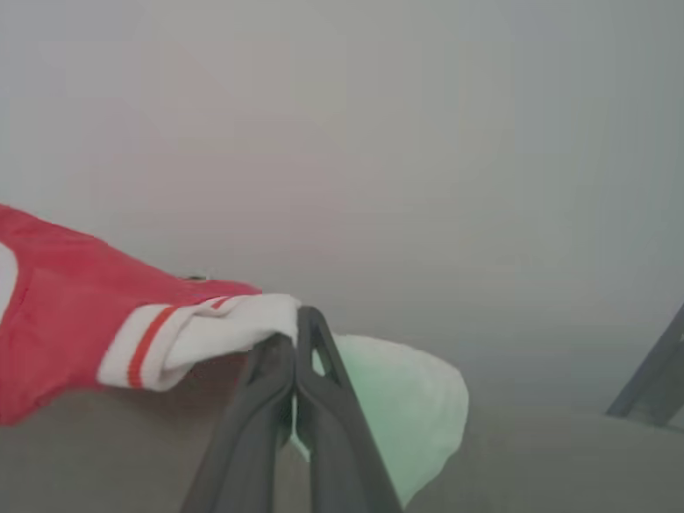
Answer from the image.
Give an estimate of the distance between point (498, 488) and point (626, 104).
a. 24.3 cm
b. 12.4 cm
a. 24.3 cm
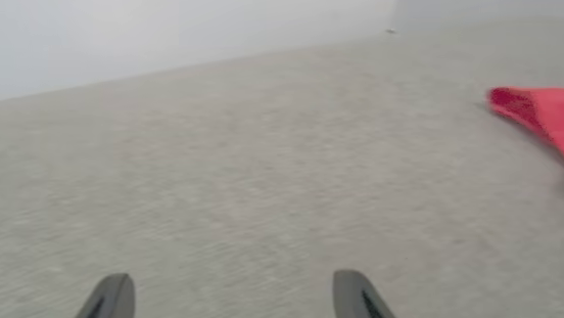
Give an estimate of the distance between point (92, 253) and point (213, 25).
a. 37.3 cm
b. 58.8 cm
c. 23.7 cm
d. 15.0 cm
a. 37.3 cm
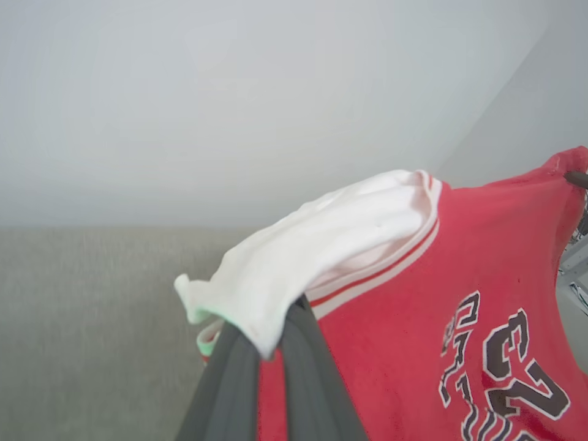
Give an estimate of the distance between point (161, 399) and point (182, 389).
1.3 cm.
